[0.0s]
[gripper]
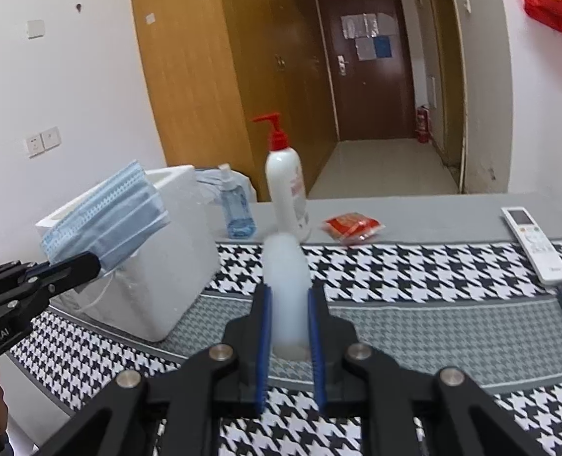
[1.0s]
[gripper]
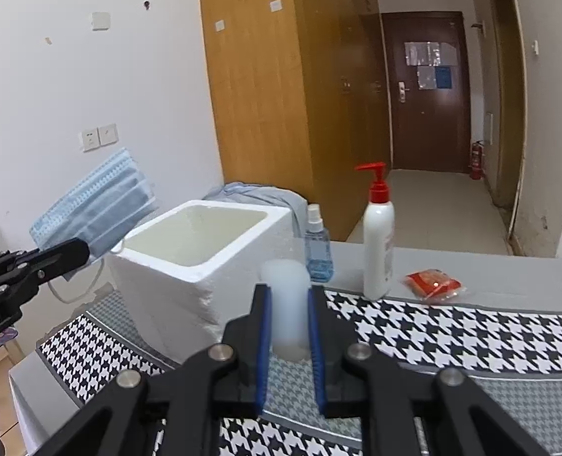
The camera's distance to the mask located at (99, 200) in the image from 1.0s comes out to 174 mm.
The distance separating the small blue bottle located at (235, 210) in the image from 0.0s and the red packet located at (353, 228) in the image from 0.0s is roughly 196 mm.
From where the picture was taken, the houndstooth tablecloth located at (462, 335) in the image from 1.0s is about 331 mm away.
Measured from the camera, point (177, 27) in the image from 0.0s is 1284 mm away.
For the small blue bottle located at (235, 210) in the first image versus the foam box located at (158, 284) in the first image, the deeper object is the small blue bottle.
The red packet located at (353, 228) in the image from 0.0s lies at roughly 438 mm from the camera.
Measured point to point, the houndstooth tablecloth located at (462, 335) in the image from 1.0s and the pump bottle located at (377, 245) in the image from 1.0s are 172 mm apart.
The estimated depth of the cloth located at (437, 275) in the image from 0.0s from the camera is 342 mm.
